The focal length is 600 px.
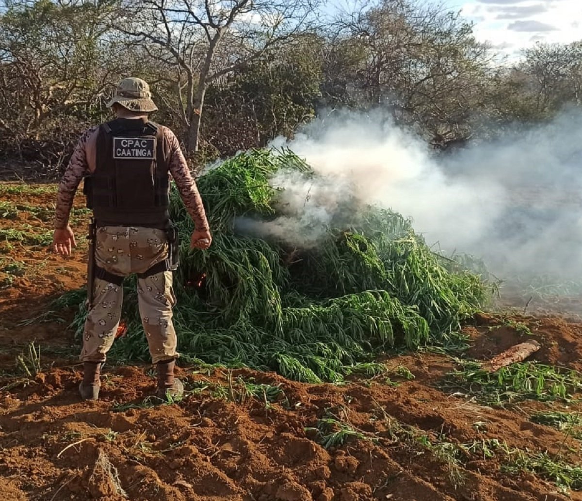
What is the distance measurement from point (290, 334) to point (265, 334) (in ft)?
0.67

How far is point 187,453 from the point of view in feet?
10.1

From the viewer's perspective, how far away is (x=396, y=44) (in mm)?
15109

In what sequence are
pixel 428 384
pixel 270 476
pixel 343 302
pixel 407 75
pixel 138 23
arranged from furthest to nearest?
pixel 407 75, pixel 138 23, pixel 343 302, pixel 428 384, pixel 270 476

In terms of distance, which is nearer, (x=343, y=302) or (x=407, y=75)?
(x=343, y=302)

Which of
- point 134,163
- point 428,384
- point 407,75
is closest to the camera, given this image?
point 134,163

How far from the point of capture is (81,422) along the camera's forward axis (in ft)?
11.0

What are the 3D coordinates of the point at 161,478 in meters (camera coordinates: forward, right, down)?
(2.91, -0.63, 1.10)

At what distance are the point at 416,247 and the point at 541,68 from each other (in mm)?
15465

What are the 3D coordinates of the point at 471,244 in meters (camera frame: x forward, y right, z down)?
(8.26, 2.48, -0.08)

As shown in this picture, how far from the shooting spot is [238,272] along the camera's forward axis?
4848mm

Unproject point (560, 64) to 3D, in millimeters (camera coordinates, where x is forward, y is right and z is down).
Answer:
(18672, 8392, -5776)

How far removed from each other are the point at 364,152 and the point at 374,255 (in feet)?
4.18

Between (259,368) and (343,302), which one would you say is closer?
(259,368)

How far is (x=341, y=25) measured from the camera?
49.6ft

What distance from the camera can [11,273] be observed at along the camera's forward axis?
6012mm

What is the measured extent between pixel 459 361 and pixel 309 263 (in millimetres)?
1633

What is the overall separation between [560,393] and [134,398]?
2871mm

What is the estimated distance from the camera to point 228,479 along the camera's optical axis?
2.91m

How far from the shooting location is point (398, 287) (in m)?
5.53

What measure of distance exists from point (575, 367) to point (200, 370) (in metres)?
2.89

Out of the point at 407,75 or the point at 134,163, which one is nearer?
the point at 134,163

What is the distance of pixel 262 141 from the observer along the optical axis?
1345cm
